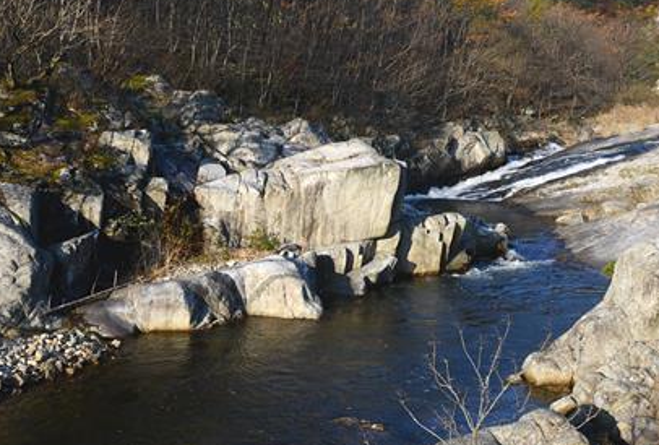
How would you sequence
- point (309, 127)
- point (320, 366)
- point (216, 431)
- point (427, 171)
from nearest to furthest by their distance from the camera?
point (216, 431), point (320, 366), point (309, 127), point (427, 171)

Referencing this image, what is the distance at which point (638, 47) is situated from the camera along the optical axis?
77.3 m

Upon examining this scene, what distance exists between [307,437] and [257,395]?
1.99 m

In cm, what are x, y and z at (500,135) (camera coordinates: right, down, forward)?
(1029, -528, 4798)

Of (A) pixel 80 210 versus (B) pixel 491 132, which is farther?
(B) pixel 491 132

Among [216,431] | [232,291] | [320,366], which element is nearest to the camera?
[216,431]

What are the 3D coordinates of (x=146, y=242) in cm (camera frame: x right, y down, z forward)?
(-487, 55, 2036)

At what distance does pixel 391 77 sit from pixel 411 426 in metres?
33.0

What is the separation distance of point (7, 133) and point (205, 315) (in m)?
7.51

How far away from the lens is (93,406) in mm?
13861

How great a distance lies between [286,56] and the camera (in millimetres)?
37541

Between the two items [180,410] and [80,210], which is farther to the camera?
[80,210]

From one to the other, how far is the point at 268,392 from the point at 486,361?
4696 mm

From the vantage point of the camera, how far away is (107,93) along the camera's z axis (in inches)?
988

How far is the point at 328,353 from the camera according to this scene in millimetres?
16689

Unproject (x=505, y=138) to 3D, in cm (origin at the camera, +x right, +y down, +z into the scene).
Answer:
(1106, -531, 5016)

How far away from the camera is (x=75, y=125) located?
2181 cm

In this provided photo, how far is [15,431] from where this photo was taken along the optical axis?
41.7ft

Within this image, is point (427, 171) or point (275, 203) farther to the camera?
point (427, 171)

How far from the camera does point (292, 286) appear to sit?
19.1 m

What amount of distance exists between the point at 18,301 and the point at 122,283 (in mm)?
3433

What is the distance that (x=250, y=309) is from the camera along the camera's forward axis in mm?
19199

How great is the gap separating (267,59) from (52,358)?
23731 millimetres
